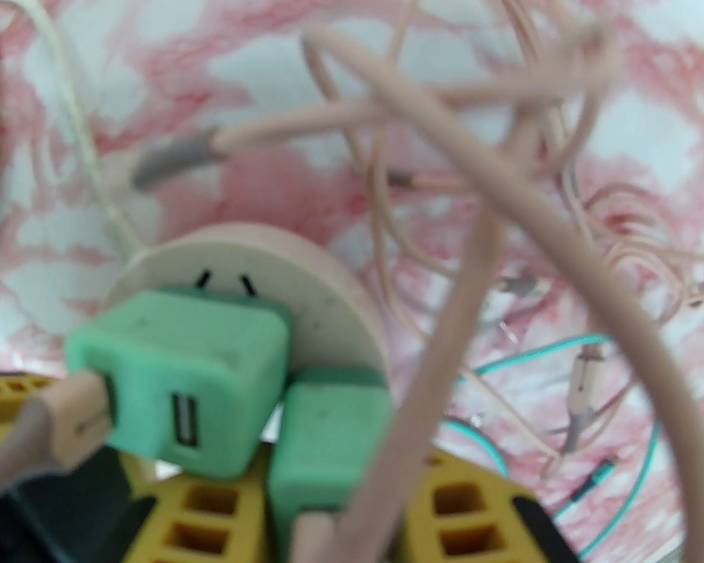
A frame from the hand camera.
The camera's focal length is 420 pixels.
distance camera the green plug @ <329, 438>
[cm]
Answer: ~7.7 cm
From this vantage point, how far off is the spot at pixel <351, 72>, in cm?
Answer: ~12.7 cm
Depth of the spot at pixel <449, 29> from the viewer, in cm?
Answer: ~13.0 cm
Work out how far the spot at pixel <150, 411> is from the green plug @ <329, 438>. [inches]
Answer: ~1.4 in
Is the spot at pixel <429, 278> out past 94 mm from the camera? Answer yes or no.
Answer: Yes
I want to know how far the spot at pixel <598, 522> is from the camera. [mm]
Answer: ~206 mm
